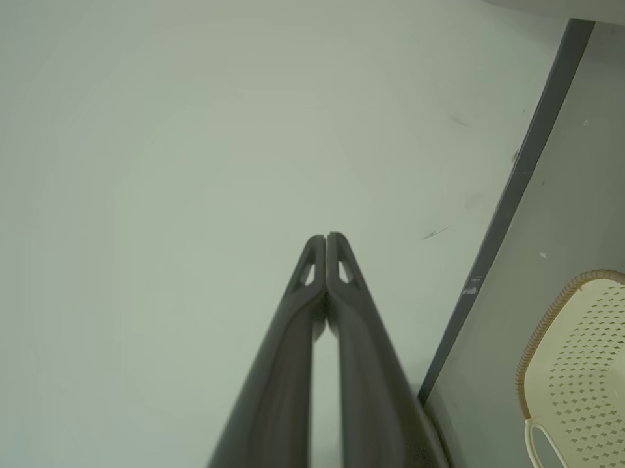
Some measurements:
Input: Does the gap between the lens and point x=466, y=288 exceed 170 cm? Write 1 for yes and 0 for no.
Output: 0
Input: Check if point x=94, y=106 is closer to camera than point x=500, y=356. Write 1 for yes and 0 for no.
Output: 1
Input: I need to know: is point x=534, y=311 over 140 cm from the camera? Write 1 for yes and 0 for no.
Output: 0
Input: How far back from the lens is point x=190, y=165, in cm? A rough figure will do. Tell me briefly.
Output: Estimated at 54 cm.
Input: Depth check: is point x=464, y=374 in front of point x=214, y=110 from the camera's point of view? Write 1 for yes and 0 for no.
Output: 0
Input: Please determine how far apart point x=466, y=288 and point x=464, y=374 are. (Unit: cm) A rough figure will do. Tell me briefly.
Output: Estimated: 23 cm.
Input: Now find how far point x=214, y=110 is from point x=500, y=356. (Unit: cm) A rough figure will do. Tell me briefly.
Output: Approximately 76 cm.
